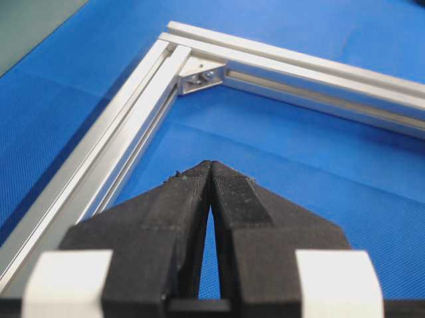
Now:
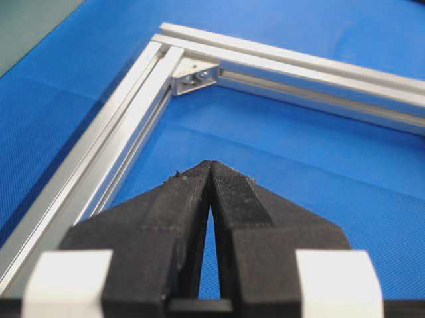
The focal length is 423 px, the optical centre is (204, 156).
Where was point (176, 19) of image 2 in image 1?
[183, 18]
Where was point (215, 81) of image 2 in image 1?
[221, 81]
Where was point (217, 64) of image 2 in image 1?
[223, 64]
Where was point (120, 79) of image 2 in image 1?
[125, 77]
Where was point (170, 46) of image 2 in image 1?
[177, 44]
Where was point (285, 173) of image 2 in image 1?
[290, 175]
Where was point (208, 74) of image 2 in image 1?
[215, 74]
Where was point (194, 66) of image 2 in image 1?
[201, 66]
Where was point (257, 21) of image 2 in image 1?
[264, 22]
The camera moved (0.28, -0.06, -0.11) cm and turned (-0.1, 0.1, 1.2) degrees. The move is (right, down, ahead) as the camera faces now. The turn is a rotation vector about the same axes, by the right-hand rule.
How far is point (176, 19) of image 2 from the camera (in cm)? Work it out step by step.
Match in image 1: (183, 18)
Lens distortion: small
With the camera's turn undone = (183, 18) rotated by (0.1, -0.1, -1.2) degrees = (179, 18)
Disparity in x = 179 - 176 = 3 px, too small to triangulate
Depth ~ 41.6 cm
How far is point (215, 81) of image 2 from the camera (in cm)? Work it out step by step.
Match in image 1: (221, 81)
Lens distortion: small
With the camera's turn undone = (221, 81) rotated by (0.1, -0.1, -1.2) degrees = (219, 80)
Disparity in x = 219 - 215 = 4 px, too small to triangulate
Depth ~ 34.5 cm
